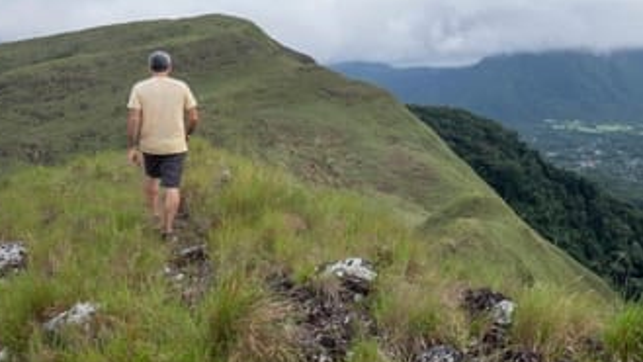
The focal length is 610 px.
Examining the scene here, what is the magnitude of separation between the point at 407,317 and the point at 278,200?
522cm

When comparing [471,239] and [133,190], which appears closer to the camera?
[133,190]

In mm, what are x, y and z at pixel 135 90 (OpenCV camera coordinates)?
(-3029, -1573, 10821)

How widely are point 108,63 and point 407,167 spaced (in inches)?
2026

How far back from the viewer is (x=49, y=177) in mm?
17440

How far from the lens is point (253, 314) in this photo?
611cm

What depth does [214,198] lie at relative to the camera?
38.3 feet

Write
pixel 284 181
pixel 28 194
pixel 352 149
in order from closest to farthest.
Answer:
1. pixel 284 181
2. pixel 28 194
3. pixel 352 149

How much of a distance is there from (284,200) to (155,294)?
168 inches

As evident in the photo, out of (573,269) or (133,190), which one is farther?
(573,269)

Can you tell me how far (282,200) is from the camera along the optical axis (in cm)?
1114

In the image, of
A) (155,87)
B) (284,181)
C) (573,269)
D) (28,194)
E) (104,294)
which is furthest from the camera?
(573,269)

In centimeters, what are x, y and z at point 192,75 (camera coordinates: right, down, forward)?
(-1562, -1369, 7979)

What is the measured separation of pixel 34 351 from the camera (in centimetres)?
686

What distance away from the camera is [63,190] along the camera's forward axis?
15236mm

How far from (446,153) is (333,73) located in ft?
64.0

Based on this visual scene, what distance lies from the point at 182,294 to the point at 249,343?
193cm

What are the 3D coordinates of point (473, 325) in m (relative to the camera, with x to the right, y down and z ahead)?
(1.59, 1.44, 6.25)

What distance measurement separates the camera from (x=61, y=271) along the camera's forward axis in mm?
8715

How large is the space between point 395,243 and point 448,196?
33.9 meters

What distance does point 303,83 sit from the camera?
2741 inches

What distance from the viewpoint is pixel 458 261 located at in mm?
9081

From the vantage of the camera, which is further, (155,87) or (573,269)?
(573,269)
